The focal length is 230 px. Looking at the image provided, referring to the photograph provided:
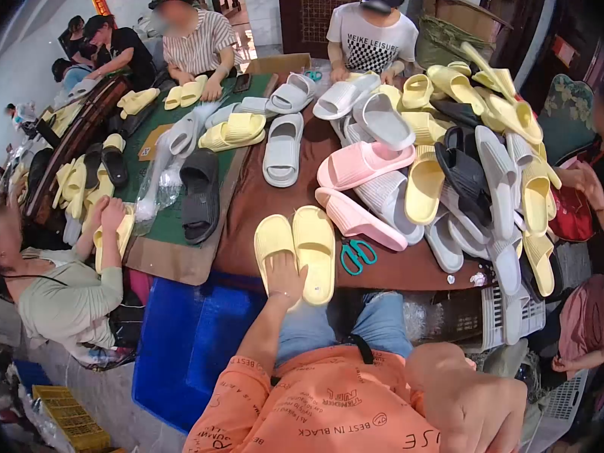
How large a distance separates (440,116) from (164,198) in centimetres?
94.2

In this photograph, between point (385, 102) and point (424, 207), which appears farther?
point (385, 102)

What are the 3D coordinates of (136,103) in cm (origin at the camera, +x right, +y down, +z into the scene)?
(-91.3, -68.3, 90.8)

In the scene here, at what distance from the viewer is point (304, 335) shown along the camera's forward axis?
492 mm

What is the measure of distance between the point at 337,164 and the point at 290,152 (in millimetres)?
193

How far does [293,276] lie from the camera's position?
0.55 meters

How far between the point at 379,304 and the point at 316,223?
285 mm

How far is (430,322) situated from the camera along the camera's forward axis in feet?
2.93

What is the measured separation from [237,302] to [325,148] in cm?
74.8

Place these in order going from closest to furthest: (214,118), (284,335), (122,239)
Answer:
1. (284,335)
2. (122,239)
3. (214,118)

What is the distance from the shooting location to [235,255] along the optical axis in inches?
23.38

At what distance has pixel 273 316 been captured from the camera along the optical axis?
42.8 centimetres

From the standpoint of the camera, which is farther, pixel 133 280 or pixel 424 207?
pixel 133 280

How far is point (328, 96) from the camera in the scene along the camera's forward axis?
2.137 ft

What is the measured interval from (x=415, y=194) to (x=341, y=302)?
67.7cm

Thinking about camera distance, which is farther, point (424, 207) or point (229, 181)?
point (229, 181)

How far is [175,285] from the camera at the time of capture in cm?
76.1

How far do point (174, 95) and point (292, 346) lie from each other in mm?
1220

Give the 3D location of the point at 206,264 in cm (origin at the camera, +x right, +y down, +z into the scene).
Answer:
(-25.9, 10.1, 58.9)

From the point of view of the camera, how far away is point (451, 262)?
1.772 feet

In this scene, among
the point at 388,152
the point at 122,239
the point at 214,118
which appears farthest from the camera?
the point at 214,118

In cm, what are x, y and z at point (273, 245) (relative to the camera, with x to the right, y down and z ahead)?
(-7.0, 4.7, 57.4)

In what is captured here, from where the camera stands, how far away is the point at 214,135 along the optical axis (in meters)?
0.71
